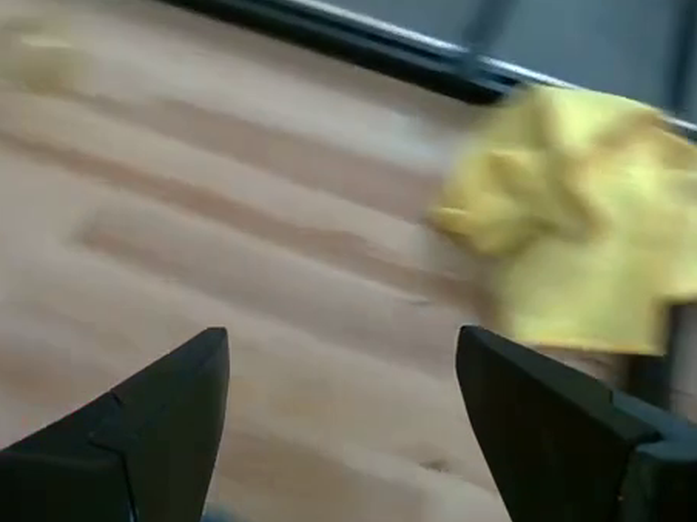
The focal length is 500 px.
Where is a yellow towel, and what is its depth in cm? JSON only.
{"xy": [606, 208], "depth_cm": 26.3}
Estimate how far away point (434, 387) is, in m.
0.288
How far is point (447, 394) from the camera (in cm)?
28.7
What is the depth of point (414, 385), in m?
0.287
